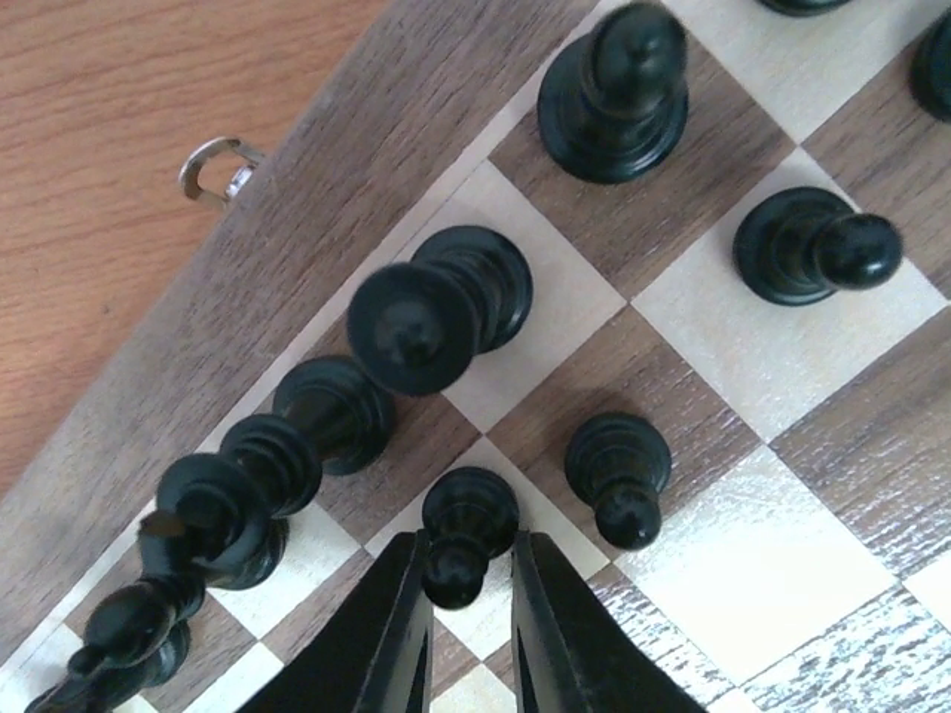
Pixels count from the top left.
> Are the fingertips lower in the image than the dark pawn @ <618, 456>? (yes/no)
yes
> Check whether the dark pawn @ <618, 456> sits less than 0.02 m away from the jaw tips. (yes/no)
no
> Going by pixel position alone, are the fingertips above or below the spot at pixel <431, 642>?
above
